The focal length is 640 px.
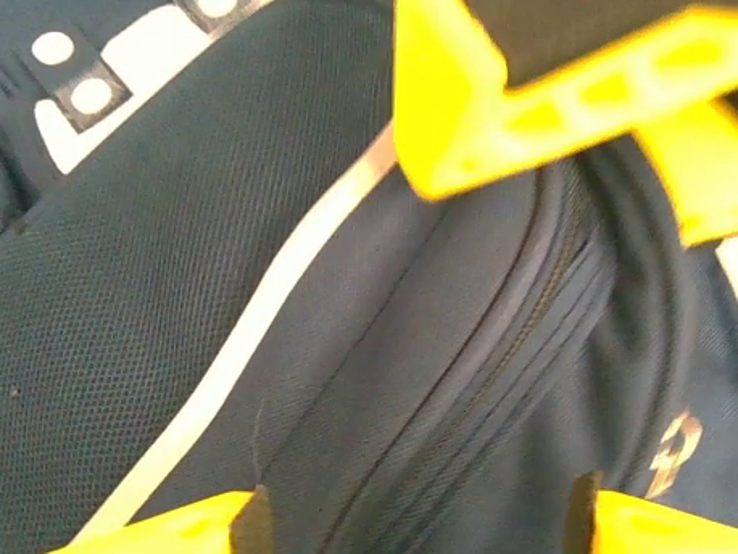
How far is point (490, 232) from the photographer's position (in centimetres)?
14.4

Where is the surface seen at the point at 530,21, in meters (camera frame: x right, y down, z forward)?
(0.022, -0.035, 0.085)

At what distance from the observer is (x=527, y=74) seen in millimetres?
85

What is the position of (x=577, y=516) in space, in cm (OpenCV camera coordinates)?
(2.9, 3.3, 8.6)

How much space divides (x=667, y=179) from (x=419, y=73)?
0.066 m

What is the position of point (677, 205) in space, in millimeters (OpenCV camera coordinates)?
(67, -16, 134)

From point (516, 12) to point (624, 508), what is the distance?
0.068 m

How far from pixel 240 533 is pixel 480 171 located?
0.220 ft

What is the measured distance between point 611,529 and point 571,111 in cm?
5.7

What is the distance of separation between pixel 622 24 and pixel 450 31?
0.082ft

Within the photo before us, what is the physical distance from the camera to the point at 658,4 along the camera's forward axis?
0.246 ft

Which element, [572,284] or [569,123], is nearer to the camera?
[569,123]

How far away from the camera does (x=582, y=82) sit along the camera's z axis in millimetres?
85

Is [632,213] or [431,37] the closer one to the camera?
[431,37]

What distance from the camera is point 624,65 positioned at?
0.082 meters

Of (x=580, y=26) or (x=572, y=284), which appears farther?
(x=572, y=284)

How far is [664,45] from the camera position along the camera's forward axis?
0.079 meters

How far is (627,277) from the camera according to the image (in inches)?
5.67

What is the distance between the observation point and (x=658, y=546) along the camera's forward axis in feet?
0.227

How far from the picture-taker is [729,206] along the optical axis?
0.418 ft

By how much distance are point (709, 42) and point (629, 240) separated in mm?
69
